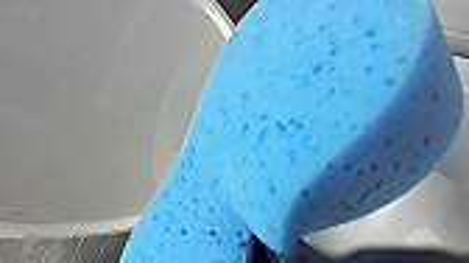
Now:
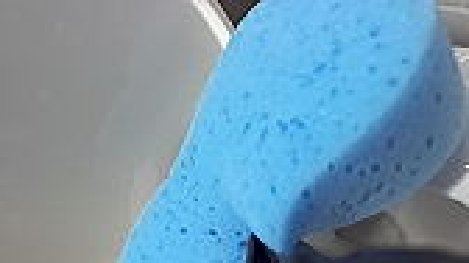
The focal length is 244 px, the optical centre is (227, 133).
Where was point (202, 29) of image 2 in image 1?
[216, 35]
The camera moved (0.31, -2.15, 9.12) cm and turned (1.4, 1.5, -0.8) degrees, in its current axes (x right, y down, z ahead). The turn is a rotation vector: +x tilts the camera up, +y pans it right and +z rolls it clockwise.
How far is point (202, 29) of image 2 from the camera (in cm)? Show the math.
In image 1: (216, 35)
Lens distortion: small
Without the rotation = (216, 35) rotated by (-1.4, -1.5, 0.8) degrees = (211, 42)
Parallax in y = 42 - 29 = 13 px
Pixels from centre = 42 - 133 = -91 px
Depth = (focal length * move down - pixels from centre * move ahead) / parallax = (244 * (-2.15) - (-91) * 9.12) / 13 = (-524.6 - (-829.92)) / 13 = 305.32 / 13 = 23.5 cm
